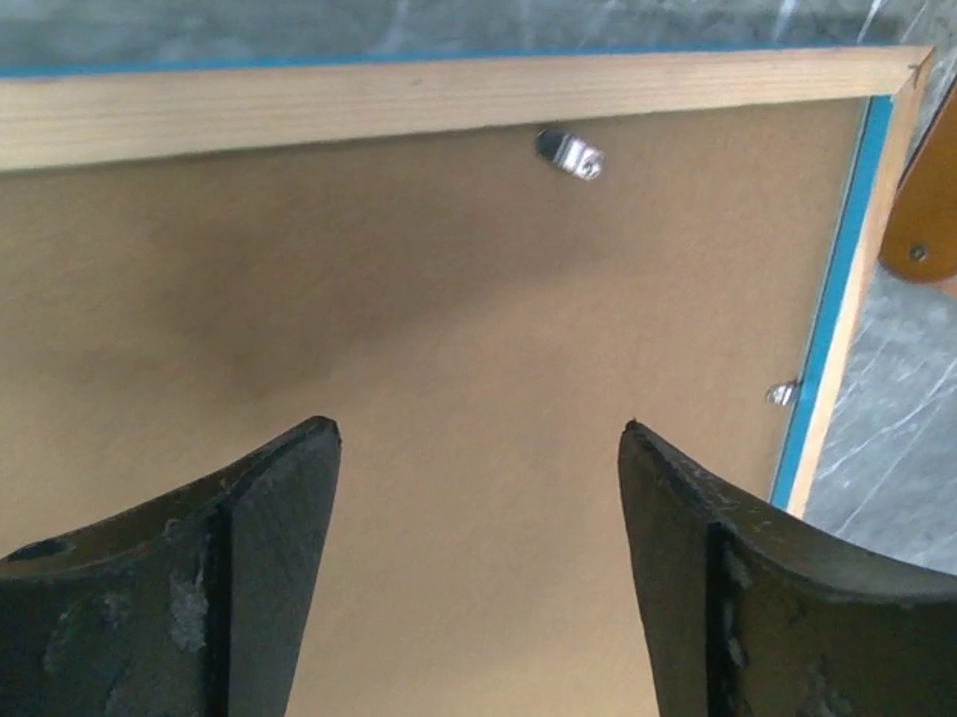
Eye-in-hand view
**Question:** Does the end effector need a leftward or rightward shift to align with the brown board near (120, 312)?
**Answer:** Left, that's it.

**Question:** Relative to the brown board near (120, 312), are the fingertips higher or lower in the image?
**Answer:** In the image, the fingertips appear lower than the brown board near (120, 312).

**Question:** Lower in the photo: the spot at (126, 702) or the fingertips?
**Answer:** In the photo, the spot at (126, 702) appears lower than the fingertips.

